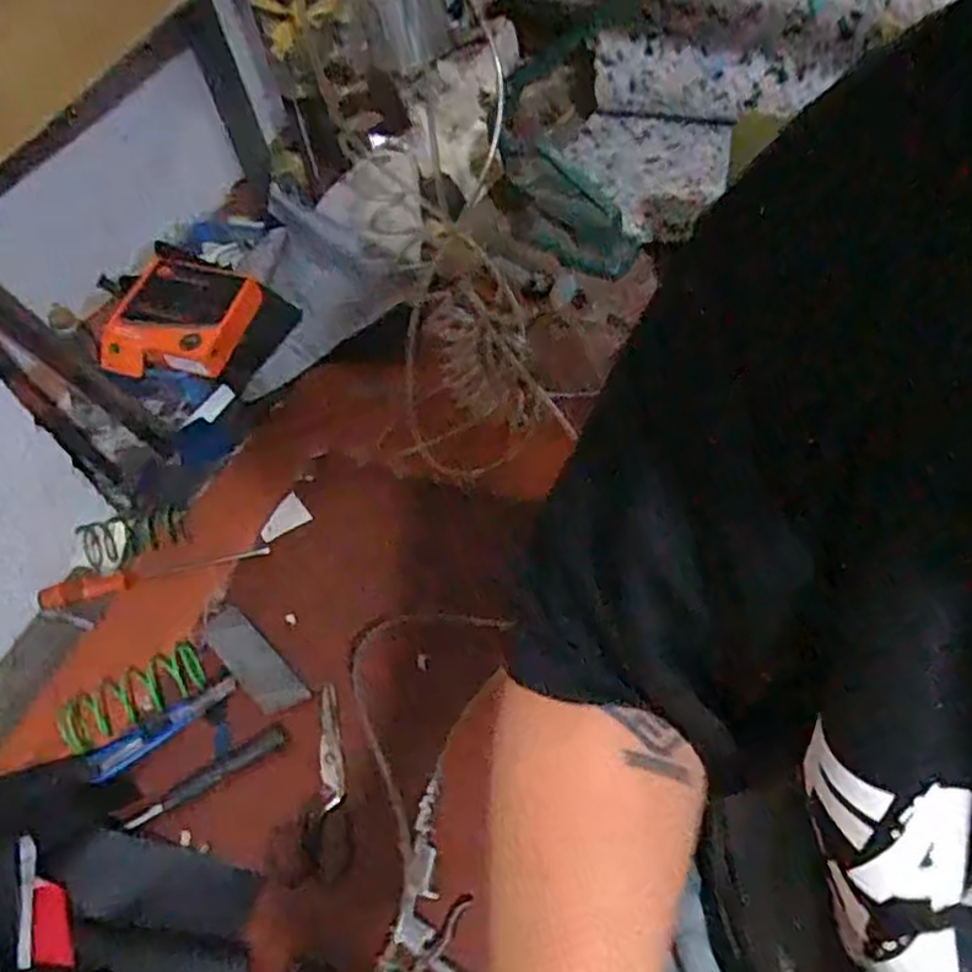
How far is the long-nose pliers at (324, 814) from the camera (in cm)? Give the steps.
Edges: (326, 684), (326, 883)
True span across the view: about 20.1 cm
Apparent span = 883 - 684 = 199 px
Focal length: about 810 px
Depth = focal length * true span / apparent span = 810 * 20.1 / 199 = 81.8 cm
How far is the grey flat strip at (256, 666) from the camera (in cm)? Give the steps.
Edges: (210, 616), (292, 707)
True span across the view: about 13.6 cm
Apparent span = sqrt((292 - 210)^2 + (707 - 616)^2) = 122 px
Depth = focal length * true span / apparent span = 810 * 13.6 / 122 = 90.3 cm
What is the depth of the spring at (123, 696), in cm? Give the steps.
Edges: (59, 735), (203, 662)
True span across the view: about 17.0 cm
Apparent span = sqrt((203 - 59)^2 + (735 - 662)^2) = 161 px
Depth = focal length * true span / apparent span = 810 * 17.0 / 161 = 85.5 cm
